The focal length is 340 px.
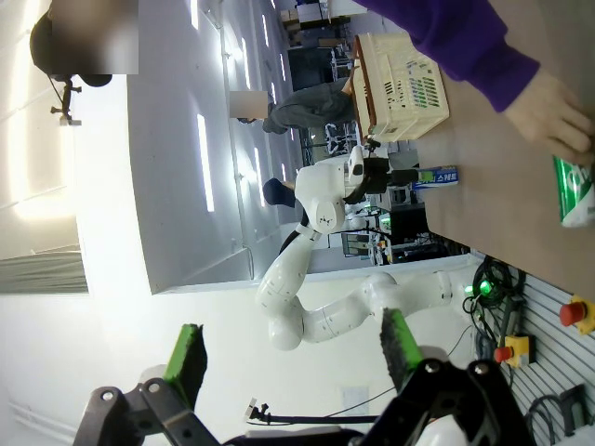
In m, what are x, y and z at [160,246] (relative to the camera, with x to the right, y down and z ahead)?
(-0.988, 0.126, 2.260)

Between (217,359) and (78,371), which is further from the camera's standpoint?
(78,371)

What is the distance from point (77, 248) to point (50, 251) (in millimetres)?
391

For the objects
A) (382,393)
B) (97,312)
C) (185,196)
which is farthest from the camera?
(185,196)

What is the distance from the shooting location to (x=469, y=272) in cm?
95.6

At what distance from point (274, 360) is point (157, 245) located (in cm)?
112.4

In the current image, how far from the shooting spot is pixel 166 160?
245.4cm

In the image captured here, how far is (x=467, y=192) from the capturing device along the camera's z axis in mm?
739

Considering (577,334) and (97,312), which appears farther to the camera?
(97,312)

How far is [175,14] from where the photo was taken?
2.588 metres

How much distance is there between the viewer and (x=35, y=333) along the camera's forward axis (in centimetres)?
230.1

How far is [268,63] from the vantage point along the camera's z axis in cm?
516.7

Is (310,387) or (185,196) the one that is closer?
(310,387)

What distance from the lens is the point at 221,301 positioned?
1.997 m

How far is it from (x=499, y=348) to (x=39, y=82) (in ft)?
14.111

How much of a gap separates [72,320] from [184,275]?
103.7cm

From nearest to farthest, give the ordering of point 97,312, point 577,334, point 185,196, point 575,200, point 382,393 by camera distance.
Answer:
point 575,200
point 577,334
point 382,393
point 97,312
point 185,196

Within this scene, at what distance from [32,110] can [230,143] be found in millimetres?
2421

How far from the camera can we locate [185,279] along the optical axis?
2541mm

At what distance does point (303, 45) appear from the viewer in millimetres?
5633

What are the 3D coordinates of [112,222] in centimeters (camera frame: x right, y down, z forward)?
(-126.4, -4.5, 204.5)

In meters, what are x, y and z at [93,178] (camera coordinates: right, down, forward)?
(-1.439, -0.354, 2.031)

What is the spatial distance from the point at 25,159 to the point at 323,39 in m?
5.230
